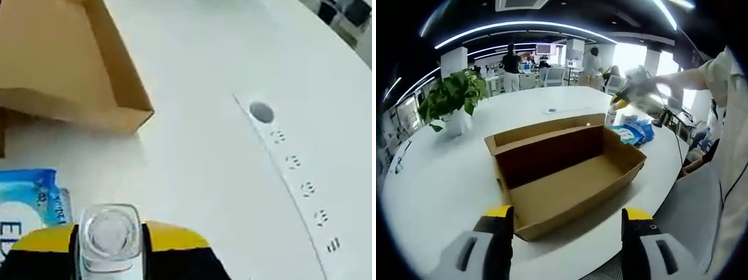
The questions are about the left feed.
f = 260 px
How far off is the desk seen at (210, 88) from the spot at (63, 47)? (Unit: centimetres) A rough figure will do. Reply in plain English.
Close to 21 cm.

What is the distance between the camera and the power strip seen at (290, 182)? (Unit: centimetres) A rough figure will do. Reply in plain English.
It's 31 cm away.

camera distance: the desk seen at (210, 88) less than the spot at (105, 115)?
no

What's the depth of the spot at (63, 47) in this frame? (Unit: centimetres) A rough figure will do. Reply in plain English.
About 28 cm from the camera.

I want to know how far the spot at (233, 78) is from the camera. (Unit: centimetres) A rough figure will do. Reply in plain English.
Depth: 40 cm.

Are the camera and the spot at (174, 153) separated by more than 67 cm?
no

